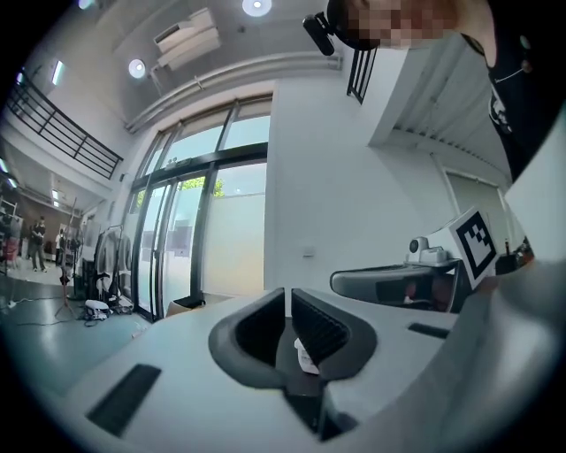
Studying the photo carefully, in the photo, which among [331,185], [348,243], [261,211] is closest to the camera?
[348,243]

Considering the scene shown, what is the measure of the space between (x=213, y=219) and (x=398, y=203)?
216.6cm

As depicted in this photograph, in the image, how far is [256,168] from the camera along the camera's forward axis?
177.6 centimetres

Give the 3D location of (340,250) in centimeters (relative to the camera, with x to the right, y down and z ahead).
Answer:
(47.4, 22.2, 107.1)

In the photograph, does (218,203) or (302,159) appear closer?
(302,159)

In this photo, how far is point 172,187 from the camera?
1900 mm

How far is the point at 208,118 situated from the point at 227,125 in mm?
1052

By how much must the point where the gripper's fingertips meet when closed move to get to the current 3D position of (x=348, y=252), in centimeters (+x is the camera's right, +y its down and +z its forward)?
(52.7, 18.4, 95.0)

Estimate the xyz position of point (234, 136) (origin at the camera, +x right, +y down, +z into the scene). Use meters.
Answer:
(-0.893, -1.574, 2.059)

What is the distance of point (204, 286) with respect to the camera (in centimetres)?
143.9

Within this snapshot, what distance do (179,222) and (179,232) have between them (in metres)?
0.15

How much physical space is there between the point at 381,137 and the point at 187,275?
9.498ft

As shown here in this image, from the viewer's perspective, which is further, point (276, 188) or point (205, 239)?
point (205, 239)

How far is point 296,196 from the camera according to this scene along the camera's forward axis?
4.036 ft

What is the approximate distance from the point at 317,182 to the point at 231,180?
48.44 inches

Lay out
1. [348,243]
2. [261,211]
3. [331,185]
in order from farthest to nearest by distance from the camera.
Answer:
1. [261,211]
2. [331,185]
3. [348,243]

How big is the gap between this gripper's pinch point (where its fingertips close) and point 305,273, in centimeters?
101.8

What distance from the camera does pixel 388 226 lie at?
3.502ft

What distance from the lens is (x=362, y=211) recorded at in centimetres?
113.0

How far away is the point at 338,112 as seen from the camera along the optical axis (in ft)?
4.88

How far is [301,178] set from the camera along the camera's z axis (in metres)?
1.27

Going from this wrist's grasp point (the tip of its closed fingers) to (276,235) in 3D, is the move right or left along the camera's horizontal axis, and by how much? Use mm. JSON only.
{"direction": "left", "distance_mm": 82}

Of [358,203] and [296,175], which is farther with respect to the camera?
[296,175]

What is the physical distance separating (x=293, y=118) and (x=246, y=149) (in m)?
0.80

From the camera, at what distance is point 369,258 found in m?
1.03

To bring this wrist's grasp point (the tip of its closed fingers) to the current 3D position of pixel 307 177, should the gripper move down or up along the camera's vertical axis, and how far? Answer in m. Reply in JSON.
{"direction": "up", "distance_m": 0.521}

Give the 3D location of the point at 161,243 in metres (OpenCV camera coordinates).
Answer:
(-1.909, 0.296, 1.628)
